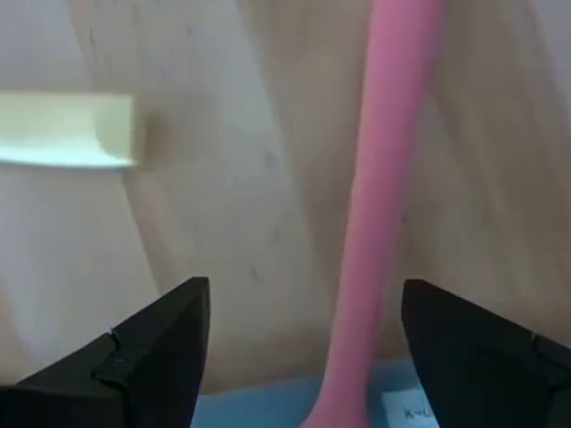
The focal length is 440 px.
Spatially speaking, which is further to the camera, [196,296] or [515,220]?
[515,220]

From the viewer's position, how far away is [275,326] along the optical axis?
0.125 m

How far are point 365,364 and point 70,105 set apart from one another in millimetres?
100

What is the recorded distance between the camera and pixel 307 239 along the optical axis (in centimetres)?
12.5

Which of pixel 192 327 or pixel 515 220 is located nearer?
pixel 192 327

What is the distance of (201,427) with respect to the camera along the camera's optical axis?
11.3 cm

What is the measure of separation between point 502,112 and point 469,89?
0.037 feet

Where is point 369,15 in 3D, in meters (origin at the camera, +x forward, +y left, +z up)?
(0.124, -0.023, 0.055)

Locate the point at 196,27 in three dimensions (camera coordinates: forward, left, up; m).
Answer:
(0.123, 0.025, 0.052)

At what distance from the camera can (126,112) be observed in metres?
0.109

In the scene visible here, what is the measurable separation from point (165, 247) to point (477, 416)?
8.6cm

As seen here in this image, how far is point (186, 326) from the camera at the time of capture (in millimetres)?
84

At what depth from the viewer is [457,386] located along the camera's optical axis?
8.3 centimetres

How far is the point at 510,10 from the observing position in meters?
0.124

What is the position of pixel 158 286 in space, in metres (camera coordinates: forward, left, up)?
(0.124, 0.036, -0.021)

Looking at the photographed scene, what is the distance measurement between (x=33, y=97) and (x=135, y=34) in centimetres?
3.3

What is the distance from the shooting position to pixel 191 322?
87 mm

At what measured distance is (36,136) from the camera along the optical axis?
0.366 ft

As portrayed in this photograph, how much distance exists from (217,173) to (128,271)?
3.8cm

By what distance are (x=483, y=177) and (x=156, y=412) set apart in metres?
0.103

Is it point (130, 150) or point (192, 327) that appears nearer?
point (192, 327)
